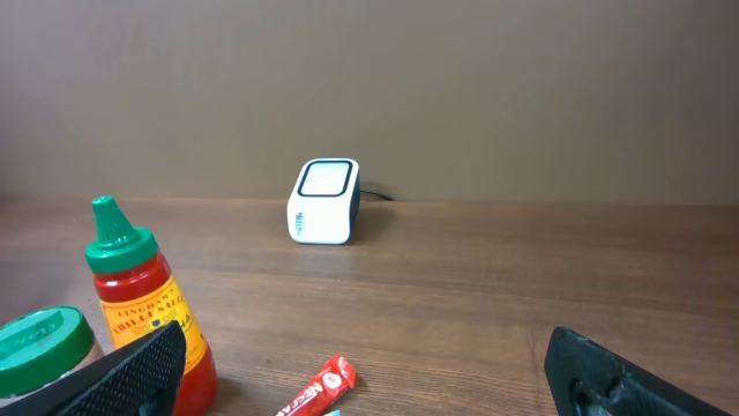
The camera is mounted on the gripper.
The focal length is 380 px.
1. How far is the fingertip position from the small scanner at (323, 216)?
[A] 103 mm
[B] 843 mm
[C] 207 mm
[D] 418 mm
D
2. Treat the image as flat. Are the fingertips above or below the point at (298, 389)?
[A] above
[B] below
A
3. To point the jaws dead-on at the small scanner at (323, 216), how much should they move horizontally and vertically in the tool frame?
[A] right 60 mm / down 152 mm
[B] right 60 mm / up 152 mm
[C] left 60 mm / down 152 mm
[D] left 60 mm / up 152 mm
C
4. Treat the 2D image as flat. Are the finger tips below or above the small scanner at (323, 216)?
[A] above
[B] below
B
